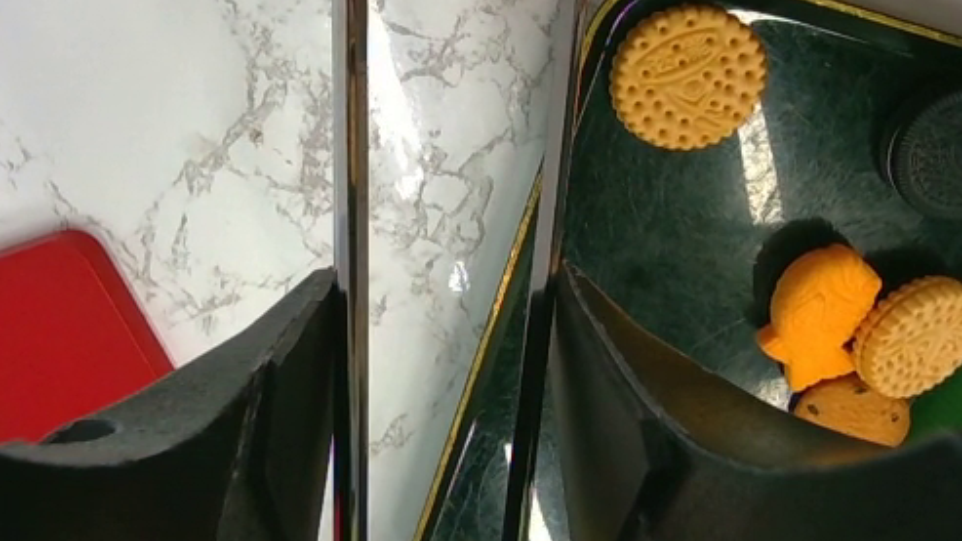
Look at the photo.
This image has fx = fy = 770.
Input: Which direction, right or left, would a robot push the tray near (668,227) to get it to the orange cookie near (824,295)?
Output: right
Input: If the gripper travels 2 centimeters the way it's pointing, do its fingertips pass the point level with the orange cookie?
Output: no
